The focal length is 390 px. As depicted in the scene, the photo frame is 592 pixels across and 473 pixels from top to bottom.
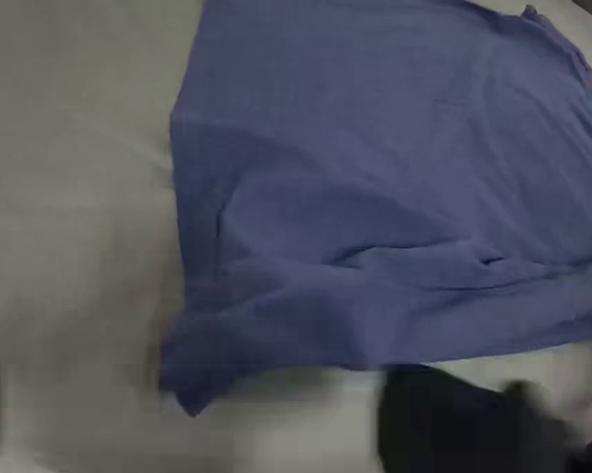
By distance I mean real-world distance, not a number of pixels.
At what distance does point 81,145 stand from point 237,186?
0.09 metres

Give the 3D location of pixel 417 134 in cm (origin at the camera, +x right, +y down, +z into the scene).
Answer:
(9.0, -7.0, 27.2)

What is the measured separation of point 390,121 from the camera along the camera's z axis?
0.27 metres

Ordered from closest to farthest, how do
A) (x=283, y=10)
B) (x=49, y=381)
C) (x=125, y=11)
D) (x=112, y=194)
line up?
(x=49, y=381) < (x=112, y=194) < (x=125, y=11) < (x=283, y=10)

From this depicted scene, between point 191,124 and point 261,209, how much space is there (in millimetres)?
69

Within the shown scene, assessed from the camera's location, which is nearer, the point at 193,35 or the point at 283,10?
the point at 193,35

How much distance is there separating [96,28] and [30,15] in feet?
0.23

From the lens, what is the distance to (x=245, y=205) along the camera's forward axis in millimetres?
202

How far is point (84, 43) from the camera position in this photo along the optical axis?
233 mm

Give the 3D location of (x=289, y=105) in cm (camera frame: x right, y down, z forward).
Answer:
(-0.2, -8.6, 25.1)

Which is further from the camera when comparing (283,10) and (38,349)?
(283,10)

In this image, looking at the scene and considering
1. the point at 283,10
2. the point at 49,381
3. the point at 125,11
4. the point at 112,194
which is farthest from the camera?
the point at 283,10

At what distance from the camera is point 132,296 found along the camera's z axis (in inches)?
6.52

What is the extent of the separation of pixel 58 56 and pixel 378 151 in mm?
233

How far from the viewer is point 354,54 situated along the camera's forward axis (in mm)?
308

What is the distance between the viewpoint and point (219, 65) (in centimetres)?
25.6

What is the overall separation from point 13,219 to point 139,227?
0.07 m

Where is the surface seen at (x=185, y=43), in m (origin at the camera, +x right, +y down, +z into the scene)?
(-0.078, -0.145, 0.261)

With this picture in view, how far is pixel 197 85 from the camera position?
23.9 cm

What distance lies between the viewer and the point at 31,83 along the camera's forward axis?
20.1 centimetres

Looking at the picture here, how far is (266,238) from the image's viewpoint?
0.647 ft

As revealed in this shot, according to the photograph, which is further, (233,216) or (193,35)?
(193,35)

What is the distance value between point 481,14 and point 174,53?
0.42 metres
